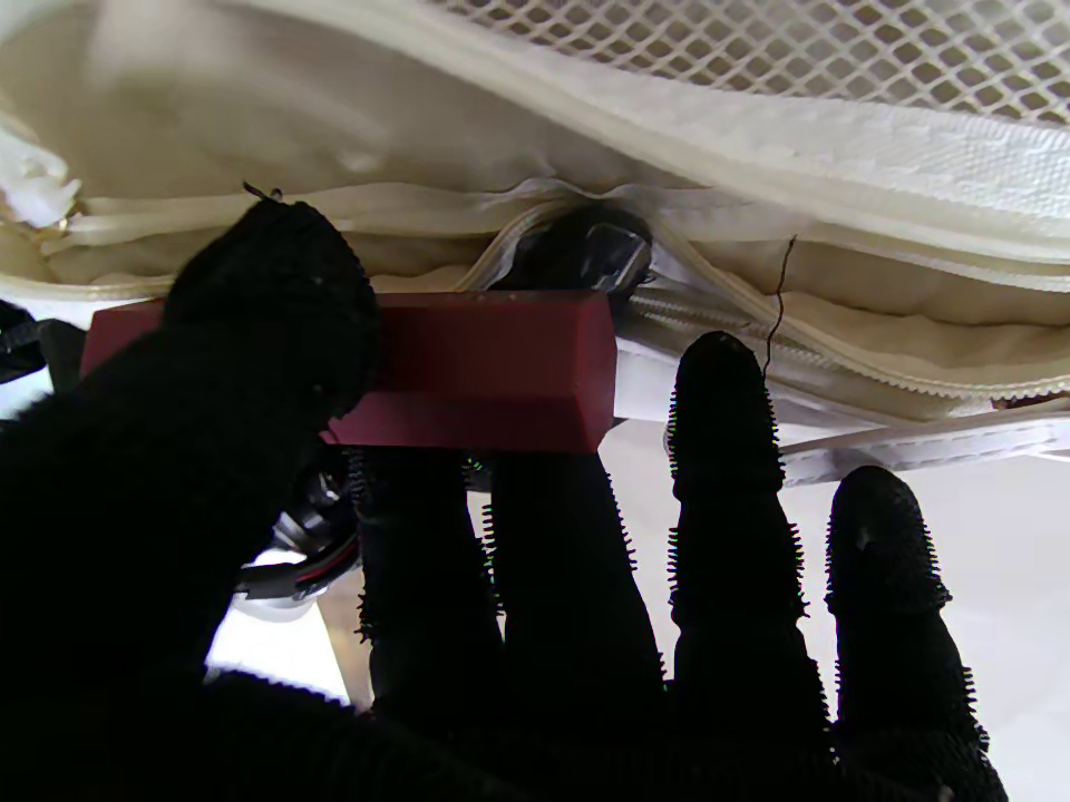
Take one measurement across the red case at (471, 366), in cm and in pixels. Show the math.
Actual size ≈ 2.7 cm
Endpoints: (469, 448), (474, 293)
Size in pixels = √((474 - 469)² + (448 - 293)²) = 155 px
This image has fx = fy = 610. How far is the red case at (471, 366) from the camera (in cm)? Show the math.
Distance from the camera = focal length × actual size / size in pixels = 610 × 2.7 / 155 = 10.6 cm
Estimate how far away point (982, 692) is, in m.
0.43
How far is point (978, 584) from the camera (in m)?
0.43
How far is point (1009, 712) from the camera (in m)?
0.43
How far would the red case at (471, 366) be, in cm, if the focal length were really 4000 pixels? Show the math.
Distance from the camera = focal length × actual size / size in pixels = 4000 × 2.7 / 155 = 69.7 cm
